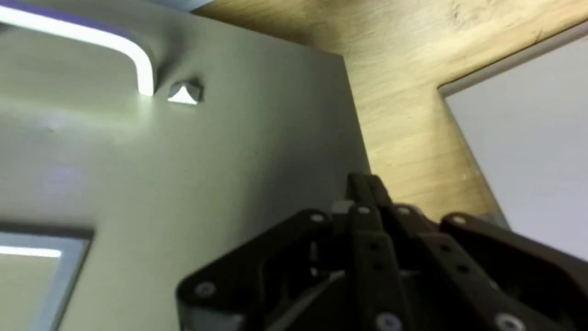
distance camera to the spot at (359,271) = 86 millimeters
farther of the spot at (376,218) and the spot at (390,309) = the spot at (376,218)
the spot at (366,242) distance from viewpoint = 99 millimeters
